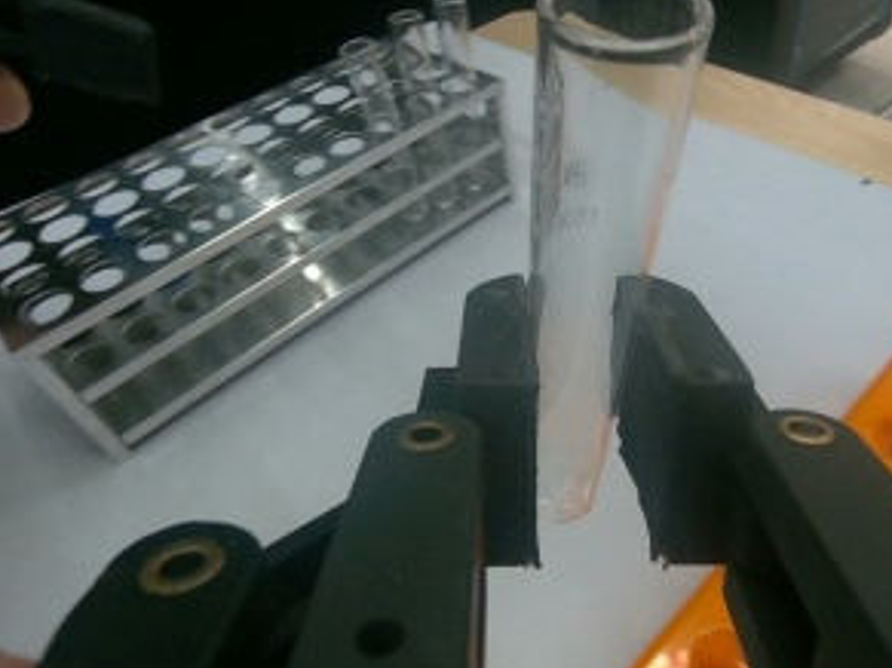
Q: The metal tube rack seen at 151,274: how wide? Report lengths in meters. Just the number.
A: 0.115
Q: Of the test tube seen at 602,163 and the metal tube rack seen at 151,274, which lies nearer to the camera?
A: test tube
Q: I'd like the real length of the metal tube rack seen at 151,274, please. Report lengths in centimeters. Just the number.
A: 23.0
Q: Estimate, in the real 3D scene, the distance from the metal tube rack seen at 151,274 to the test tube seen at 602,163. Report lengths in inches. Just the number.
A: 9.7
